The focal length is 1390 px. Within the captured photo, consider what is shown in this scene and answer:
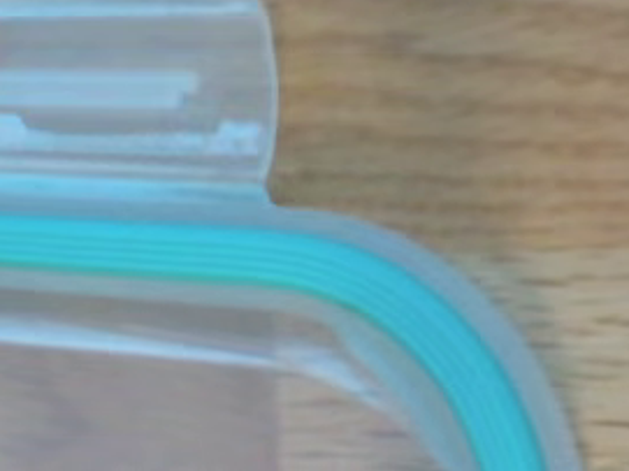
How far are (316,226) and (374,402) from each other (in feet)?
0.07

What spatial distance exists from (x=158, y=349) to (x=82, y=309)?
0.01 m

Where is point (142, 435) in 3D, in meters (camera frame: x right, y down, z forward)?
(-0.022, 0.025, 0.177)

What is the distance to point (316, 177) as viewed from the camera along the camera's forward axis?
0.551 feet

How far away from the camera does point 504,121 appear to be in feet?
0.52

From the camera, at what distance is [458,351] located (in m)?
0.16

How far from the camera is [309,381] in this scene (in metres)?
0.17

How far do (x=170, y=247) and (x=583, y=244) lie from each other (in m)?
0.05

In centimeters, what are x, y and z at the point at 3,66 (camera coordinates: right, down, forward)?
(-4.2, -2.3, 18.5)

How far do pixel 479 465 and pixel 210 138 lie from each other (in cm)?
5.1

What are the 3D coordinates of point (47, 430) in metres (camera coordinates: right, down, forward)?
(-0.035, 0.025, 0.183)

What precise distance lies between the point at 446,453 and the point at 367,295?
0.067 feet

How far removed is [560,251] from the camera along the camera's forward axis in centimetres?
15.7

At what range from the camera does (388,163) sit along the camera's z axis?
16.4cm

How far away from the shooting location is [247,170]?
0.562 feet

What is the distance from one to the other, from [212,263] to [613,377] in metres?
0.05

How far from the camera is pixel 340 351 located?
167 millimetres

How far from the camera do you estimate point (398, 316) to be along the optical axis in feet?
0.52
